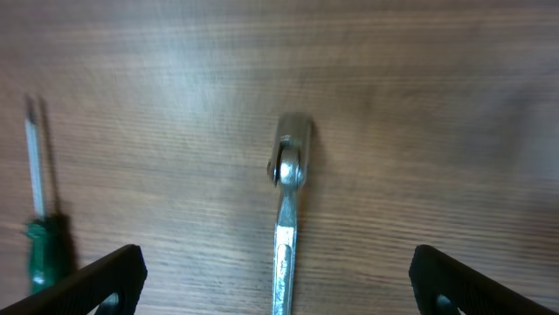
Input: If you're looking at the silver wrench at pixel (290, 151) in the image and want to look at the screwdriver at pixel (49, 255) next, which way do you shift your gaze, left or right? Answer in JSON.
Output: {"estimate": "left"}
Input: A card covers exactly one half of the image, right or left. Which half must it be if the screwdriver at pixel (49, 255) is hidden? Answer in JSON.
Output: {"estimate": "left"}
